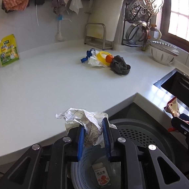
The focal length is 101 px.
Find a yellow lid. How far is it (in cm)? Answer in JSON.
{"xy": [101, 56], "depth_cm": 36.3}
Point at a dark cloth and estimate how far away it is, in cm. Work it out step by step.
Pixel: (119, 65)
Edges: (111, 61), (129, 71)
Size in pixels = sqrt((129 - 111)**2 + (71 - 61)**2) = 21 px
Real size ~ 6.8 cm
Distance = focal length * real size / size in pixels = 101 * 6.8 / 21 = 32.7 cm
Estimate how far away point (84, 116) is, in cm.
10.3
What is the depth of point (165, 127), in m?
0.208
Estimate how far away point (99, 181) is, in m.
0.294
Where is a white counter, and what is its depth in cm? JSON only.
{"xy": [36, 87], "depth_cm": 25.7}
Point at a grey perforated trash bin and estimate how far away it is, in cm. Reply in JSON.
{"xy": [140, 136], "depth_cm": 27.8}
